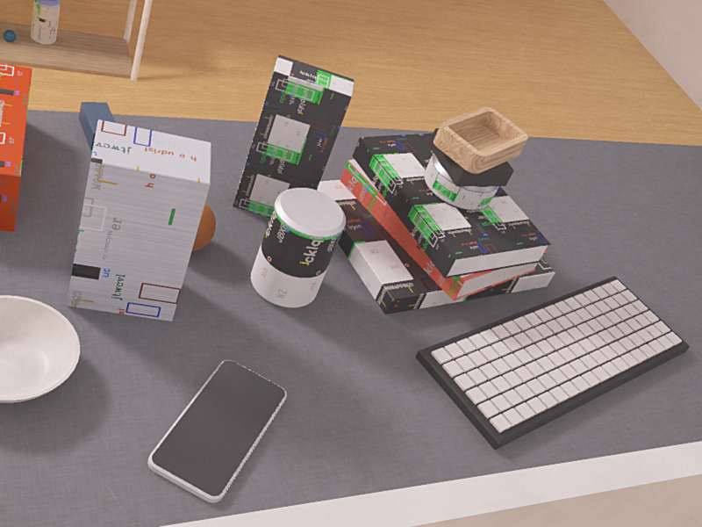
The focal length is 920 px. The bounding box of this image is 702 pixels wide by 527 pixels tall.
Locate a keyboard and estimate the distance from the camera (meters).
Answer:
(550, 358), 1.018 meters

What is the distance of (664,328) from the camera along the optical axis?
1.129 m

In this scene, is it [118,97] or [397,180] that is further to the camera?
[118,97]

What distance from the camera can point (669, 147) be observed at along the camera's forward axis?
5.086 ft

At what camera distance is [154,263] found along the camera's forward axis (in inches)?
33.37

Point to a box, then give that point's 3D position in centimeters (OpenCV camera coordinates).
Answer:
[139, 220], at (-18.8, -3.8, 81.2)

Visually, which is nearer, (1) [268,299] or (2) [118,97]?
(1) [268,299]

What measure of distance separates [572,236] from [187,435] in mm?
658

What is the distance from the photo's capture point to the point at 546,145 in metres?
1.415

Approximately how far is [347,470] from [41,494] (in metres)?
0.266

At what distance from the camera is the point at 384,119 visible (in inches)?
110.48

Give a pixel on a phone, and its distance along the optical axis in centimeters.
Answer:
(218, 431), 81.3 centimeters

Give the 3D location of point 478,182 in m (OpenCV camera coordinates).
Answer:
(0.143, -0.091, 1.027)

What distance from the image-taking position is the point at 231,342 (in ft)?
2.978

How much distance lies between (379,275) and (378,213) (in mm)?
99

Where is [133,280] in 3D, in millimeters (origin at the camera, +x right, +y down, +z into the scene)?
(-204, 16, 860)

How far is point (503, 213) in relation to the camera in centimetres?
107.3

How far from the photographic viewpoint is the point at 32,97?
232.7 cm

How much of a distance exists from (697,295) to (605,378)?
0.295 m

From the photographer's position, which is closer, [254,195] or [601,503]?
[601,503]
